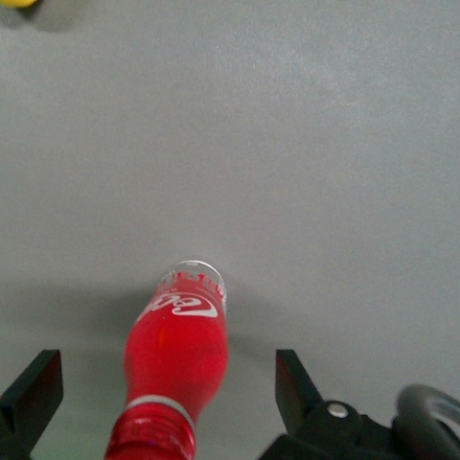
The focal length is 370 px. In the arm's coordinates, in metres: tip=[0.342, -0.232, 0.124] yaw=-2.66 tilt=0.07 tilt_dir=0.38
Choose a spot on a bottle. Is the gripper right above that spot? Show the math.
Bottle: pixel (175, 361)
Spot straight below the gripper: (164, 357)
Gap right in the picture ≈ 0.007 m
Gap up in the picture ≈ 0.004 m
Picture right, in the arm's axes = (cos(yaw), sin(yaw)) = (cos(-2.66), sin(-2.66)) = (-0.886, -0.463)
Picture up, in the arm's axes = (-sin(yaw), cos(yaw)) = (0.463, -0.886)
Move = gap right * picture right + gap up * picture up = 0.007 * (-0.886, -0.463) + 0.004 * (0.463, -0.886) = (-0.004, -0.007) m
New position = tip + move = (0.342, -0.232) + (-0.004, -0.007) = (0.338, -0.239) m
Distance to move = sqrt((-0.004)^2 + (-0.007)^2) = 0.008 m
Lined up (within 0.02 m)? 0.008 < 0.02, so yes
